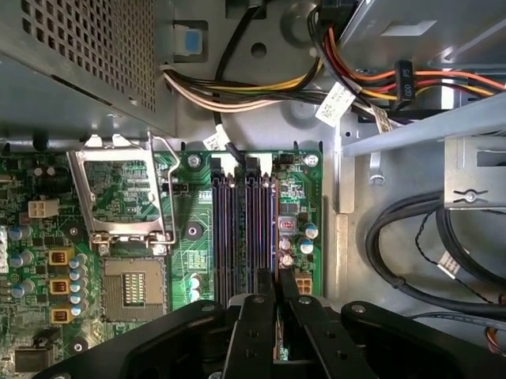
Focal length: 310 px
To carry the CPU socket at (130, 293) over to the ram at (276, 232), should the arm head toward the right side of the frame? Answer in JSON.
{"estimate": "yes"}
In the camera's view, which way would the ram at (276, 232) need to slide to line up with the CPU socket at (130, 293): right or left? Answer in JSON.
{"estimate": "left"}
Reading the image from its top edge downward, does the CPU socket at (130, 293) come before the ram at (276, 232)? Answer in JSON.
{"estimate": "no"}
